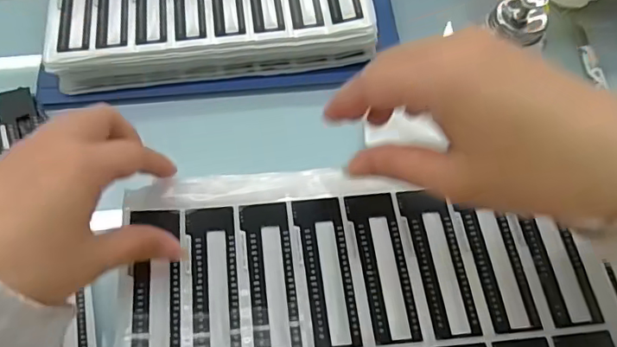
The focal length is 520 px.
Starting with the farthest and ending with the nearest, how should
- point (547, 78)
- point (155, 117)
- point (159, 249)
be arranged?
point (155, 117) > point (159, 249) > point (547, 78)

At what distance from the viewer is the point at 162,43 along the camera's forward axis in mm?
411

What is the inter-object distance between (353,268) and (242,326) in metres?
0.07

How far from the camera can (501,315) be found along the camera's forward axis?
30.0 centimetres

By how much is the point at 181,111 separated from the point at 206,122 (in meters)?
0.03

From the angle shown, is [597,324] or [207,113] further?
[207,113]

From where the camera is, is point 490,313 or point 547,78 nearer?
point 547,78

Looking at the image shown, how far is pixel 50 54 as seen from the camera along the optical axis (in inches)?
15.75

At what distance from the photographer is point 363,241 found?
0.31 metres

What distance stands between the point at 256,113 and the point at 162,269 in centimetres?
21.9

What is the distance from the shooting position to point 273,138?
489 millimetres

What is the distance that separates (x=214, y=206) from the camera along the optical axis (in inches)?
12.44

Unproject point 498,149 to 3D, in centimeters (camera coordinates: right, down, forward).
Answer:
(7.1, -1.0, 20.5)

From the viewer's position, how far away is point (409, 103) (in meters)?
0.22

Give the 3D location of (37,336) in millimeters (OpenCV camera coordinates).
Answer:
(-115, 69, 217)

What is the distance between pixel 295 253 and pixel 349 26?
205 millimetres

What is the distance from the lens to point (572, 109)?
0.642 ft

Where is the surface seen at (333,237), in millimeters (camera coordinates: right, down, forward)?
(13, 37, 314)

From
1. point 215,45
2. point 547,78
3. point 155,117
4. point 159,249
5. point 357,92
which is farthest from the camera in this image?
point 155,117

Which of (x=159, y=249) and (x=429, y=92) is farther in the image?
(x=159, y=249)

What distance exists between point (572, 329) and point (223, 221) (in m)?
0.20

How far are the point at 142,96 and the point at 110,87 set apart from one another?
0.091ft

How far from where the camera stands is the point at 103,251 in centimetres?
24.9
